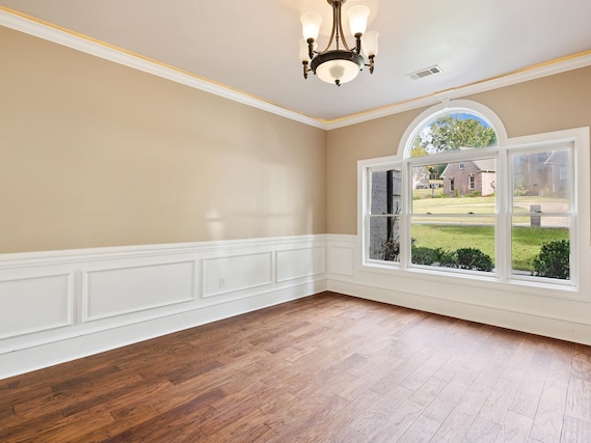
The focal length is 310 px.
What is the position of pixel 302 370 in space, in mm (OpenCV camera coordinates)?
(64, 1244, 2576)

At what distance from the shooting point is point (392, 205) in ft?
15.3

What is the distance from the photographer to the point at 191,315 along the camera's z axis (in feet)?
11.8

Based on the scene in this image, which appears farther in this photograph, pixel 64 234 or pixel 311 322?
pixel 311 322

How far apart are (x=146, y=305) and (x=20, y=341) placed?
0.96m

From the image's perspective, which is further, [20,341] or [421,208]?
[421,208]

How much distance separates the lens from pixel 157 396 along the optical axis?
2246 mm

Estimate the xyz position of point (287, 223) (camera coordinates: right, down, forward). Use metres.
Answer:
(-0.12, 0.03, 4.68)

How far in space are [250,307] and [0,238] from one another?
8.45 ft

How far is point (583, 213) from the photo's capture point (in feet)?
9.69

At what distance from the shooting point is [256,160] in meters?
4.26

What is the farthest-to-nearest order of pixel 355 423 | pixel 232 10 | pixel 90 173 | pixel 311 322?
pixel 311 322 → pixel 90 173 → pixel 232 10 → pixel 355 423

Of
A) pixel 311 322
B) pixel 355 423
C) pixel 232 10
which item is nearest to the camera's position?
pixel 355 423

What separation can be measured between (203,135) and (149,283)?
5.81 ft

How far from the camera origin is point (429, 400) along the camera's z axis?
212 cm

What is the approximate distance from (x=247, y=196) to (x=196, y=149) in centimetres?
87

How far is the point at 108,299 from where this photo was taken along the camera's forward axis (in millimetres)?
3015

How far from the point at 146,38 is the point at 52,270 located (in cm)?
219

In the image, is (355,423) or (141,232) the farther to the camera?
(141,232)

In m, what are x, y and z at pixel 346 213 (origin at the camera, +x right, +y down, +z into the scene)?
(0.84, -0.14, 5.04)

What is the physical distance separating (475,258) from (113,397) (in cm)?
396

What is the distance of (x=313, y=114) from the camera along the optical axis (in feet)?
15.9

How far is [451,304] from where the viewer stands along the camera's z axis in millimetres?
3830
